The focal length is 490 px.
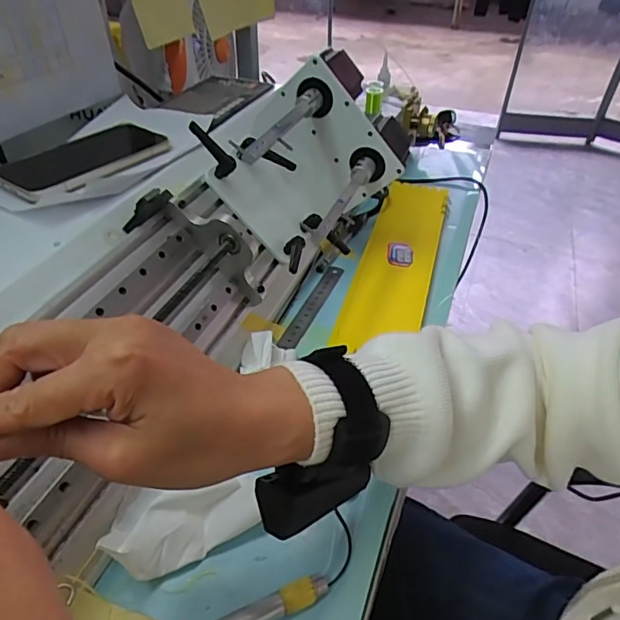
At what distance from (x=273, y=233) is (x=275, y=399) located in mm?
293

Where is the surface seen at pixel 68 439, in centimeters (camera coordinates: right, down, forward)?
(-10.0, 5.4, 20.5)

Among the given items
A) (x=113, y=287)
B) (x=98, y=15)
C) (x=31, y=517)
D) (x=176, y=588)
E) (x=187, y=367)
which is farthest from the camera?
(x=98, y=15)

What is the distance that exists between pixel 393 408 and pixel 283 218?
311 millimetres

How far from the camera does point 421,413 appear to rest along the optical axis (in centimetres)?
27.2

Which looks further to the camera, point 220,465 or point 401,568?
point 401,568

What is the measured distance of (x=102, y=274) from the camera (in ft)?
1.222

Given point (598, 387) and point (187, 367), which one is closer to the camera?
point (187, 367)

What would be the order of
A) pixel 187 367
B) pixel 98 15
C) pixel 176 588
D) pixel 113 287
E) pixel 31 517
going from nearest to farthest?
1. pixel 187 367
2. pixel 31 517
3. pixel 176 588
4. pixel 113 287
5. pixel 98 15

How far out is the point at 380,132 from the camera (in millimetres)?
499

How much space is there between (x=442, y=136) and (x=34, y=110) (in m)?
0.655

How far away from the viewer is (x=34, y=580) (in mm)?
145

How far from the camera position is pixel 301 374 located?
0.255 metres

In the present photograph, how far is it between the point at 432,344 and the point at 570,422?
0.096 meters

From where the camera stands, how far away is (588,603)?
1.049 ft

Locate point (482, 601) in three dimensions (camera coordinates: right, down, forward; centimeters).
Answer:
(16.6, 28.1, 47.5)

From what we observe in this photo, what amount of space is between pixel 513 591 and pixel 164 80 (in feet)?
2.625

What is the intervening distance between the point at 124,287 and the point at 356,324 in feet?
0.735

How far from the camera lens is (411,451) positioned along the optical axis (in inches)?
11.24

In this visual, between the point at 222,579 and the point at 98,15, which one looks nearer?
the point at 222,579

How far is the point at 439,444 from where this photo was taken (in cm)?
27.5

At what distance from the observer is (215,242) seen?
429mm

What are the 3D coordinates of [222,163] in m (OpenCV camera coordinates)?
(-0.083, -0.140, 0.469)
